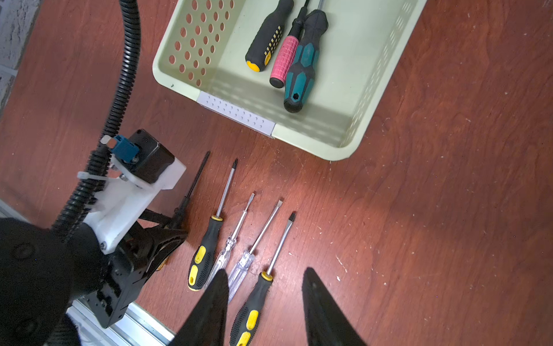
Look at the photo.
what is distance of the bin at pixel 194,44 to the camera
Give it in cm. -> The depth is 23cm.
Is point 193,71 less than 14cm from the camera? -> No
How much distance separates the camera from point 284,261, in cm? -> About 23cm.
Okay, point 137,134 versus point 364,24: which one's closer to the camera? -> Point 137,134, by the look of it.
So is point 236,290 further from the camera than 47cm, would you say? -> No
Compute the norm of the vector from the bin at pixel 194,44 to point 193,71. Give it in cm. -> It's about 3cm.
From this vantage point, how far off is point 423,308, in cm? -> Around 19cm.
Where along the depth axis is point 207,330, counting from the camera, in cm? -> Roughly 6cm.
